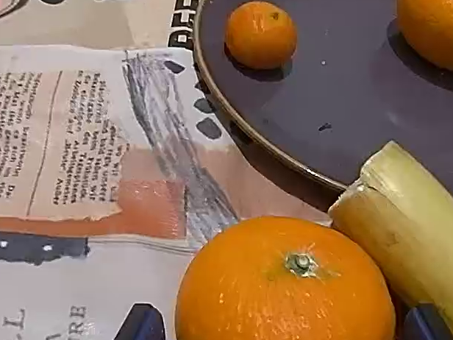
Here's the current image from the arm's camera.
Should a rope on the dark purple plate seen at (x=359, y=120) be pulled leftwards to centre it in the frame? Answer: yes
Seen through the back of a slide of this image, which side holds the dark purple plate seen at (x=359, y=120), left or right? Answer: left
